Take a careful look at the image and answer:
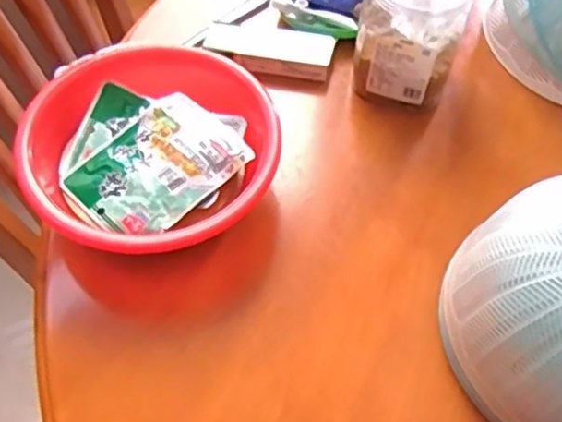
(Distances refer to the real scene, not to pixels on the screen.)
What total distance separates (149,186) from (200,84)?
0.395 feet

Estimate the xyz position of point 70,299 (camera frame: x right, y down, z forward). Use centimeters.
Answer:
(-18.8, 8.0, 58.7)

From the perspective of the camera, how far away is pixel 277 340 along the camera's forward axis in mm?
564

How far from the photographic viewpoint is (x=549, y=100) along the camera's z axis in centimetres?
73.4

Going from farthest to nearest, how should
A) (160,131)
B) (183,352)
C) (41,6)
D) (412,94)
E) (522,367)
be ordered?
(41,6)
(412,94)
(160,131)
(183,352)
(522,367)

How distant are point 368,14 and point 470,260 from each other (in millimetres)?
292

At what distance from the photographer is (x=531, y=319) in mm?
463

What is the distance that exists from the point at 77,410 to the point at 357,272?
268 millimetres

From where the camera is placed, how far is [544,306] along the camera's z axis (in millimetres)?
460

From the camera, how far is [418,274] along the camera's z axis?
603 mm

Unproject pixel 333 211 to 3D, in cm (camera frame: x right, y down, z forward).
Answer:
(5.2, 0.0, 63.2)

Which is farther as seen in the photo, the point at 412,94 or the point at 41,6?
the point at 41,6

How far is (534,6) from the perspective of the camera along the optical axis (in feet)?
2.279

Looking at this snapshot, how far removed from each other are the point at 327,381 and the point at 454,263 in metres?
0.153

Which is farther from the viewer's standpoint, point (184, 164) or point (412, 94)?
point (412, 94)

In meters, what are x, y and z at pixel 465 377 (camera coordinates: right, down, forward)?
(0.154, 0.139, 0.531)

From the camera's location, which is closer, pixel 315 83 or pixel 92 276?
pixel 92 276

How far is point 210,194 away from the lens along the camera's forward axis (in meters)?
0.594

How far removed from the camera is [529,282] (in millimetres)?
472

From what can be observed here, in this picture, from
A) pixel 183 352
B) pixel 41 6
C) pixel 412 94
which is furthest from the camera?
pixel 41 6

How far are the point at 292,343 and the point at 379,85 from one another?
0.299 metres

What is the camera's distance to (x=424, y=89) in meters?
0.677

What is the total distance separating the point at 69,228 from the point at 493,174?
1.382ft
